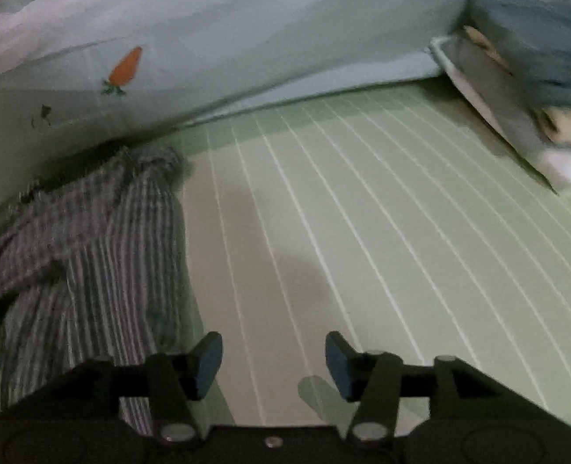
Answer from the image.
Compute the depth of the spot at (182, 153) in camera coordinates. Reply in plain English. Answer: The spot at (182, 153) sits 43.2 cm from the camera.
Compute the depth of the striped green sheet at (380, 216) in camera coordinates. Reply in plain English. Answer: The striped green sheet at (380, 216) sits 30.0 cm from the camera.
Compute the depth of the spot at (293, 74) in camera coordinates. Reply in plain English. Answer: The spot at (293, 74) sits 40.7 cm from the camera.
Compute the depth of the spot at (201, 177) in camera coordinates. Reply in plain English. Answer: The spot at (201, 177) sits 38.2 cm from the camera.
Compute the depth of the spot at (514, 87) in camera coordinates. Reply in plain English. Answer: The spot at (514, 87) sits 30.9 cm from the camera.
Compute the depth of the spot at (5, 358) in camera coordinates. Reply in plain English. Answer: The spot at (5, 358) sits 17.2 cm from the camera.
